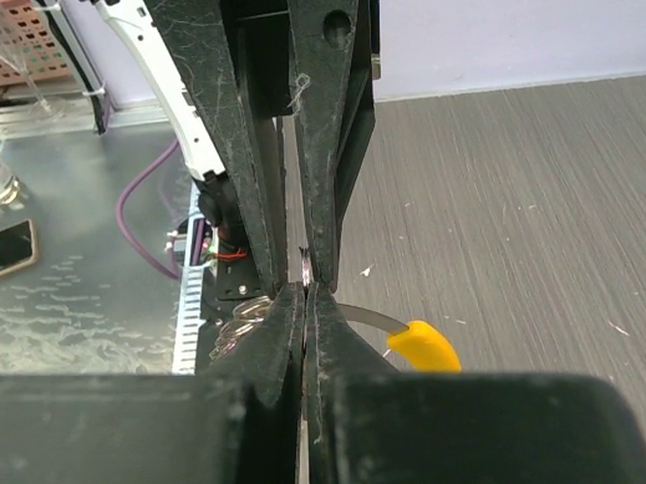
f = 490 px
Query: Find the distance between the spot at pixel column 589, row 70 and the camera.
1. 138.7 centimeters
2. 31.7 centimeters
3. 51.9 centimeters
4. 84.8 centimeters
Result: 4. 84.8 centimeters
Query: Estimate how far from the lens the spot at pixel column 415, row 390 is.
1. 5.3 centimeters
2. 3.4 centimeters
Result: 2. 3.4 centimeters
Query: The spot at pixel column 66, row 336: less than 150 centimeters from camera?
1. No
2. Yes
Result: 2. Yes
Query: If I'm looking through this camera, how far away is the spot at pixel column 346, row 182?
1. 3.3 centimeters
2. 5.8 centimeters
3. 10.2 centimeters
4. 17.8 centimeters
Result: 4. 17.8 centimeters
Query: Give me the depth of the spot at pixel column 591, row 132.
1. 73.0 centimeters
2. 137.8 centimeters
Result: 1. 73.0 centimeters
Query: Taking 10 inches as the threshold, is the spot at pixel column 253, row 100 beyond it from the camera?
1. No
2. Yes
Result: 1. No
